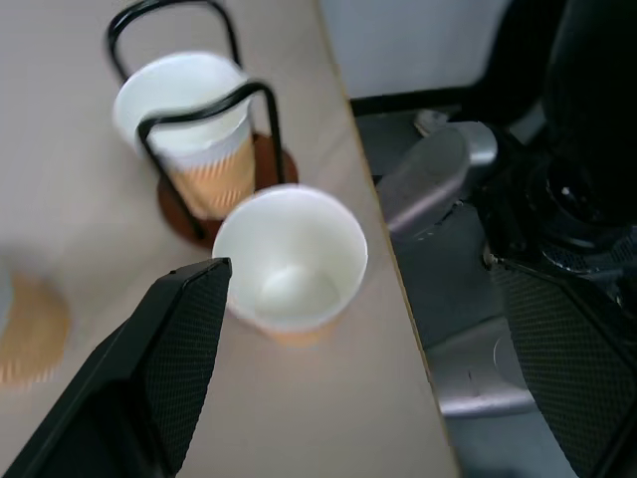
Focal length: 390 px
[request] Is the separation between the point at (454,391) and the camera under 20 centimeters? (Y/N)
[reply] N
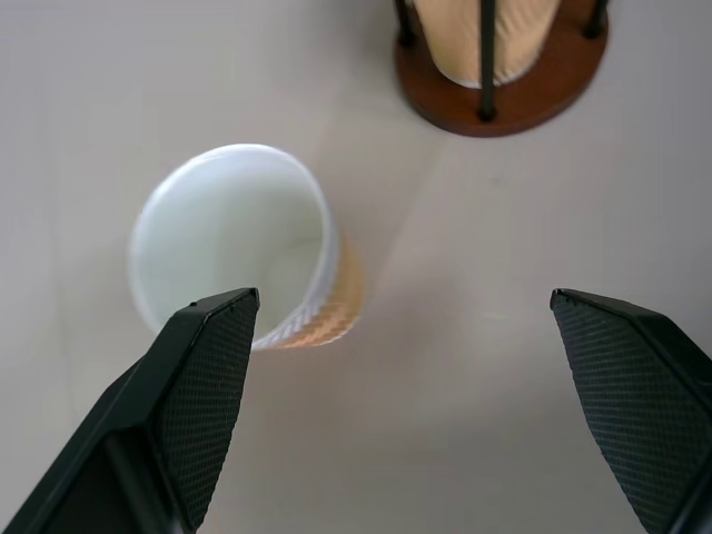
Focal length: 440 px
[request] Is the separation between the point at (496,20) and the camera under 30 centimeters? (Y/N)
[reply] Y
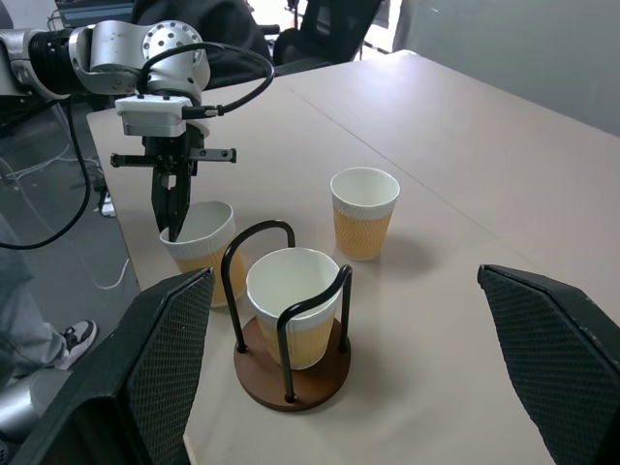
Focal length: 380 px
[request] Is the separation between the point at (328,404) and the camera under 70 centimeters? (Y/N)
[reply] Y
